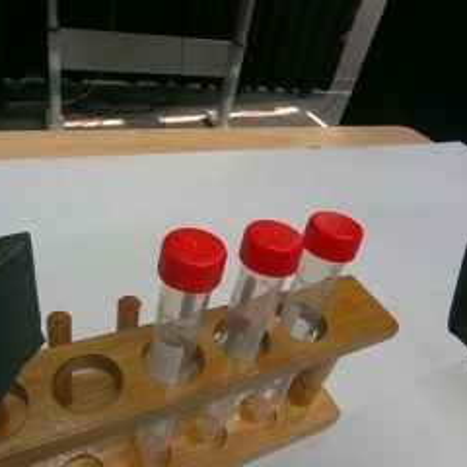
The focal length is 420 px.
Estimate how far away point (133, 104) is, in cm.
204.0
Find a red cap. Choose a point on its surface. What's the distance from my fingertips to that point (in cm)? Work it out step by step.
Where the fingertips would meet: pixel (240, 262), depth ≈ 11.4 cm
Red cap: pixel (193, 251), depth ≈ 12.9 cm
Forward = object depth − fingertip depth = 12.9 − 11.4 = 1.5 cm
Right of the fingertips ≈ -1.3 cm
Down from the fingertips ≈ -0.2 cm
Distance = √(forward² + right² + down²) = √(1.5² + (-1.3)² + (-0.2)²) = 2.0 cm
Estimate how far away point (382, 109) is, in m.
1.535
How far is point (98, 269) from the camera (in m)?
0.300
